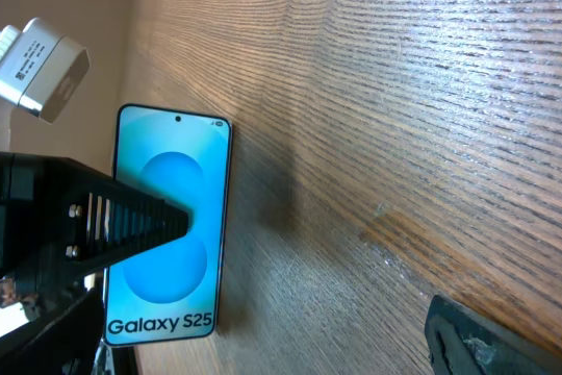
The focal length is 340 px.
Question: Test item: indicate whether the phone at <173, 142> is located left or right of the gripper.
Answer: left

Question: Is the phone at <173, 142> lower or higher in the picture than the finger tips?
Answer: higher

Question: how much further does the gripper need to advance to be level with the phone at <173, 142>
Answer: approx. 121 millimetres

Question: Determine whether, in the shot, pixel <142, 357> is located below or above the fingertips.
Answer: below

